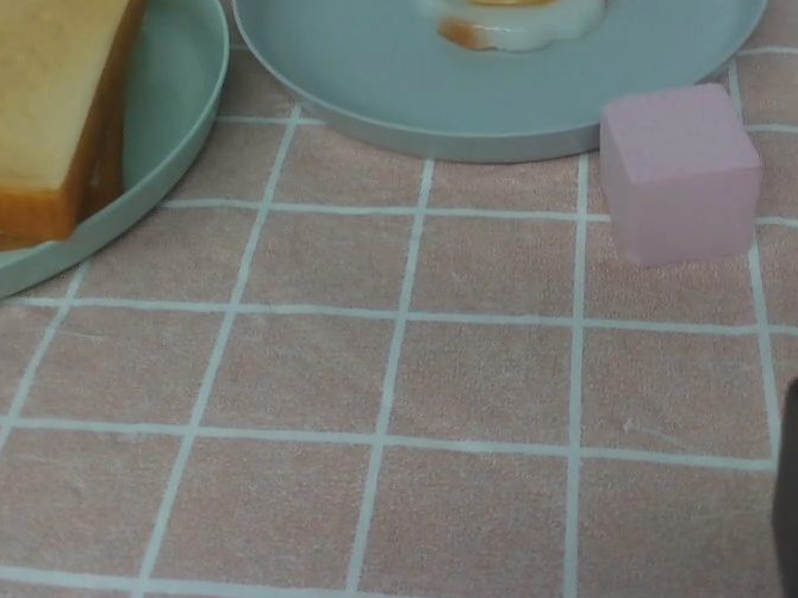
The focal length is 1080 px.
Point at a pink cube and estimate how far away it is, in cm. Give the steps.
Location: (679, 174)
Edges: (668, 89), (693, 260)
Span in the image = √((693 − 668)² + (260 − 89)²) = 173 px
Physical span ≈ 4.8 cm
Distance from the camera = focal length × physical span ÷ span in the image = 1080 × 4.8 ÷ 173 = 30.0 cm
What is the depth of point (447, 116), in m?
0.348
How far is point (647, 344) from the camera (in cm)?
28.1
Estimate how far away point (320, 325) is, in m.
0.293
